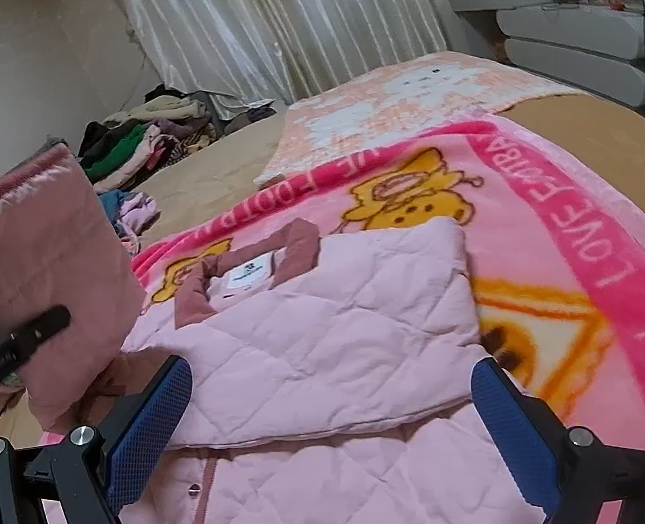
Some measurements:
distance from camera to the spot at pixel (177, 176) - 1.48 metres.
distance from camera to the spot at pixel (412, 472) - 0.20 metres.
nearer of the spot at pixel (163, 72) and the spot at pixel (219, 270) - The spot at pixel (219, 270).
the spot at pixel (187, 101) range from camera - 2.23 metres.
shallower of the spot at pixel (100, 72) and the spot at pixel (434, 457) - The spot at pixel (434, 457).
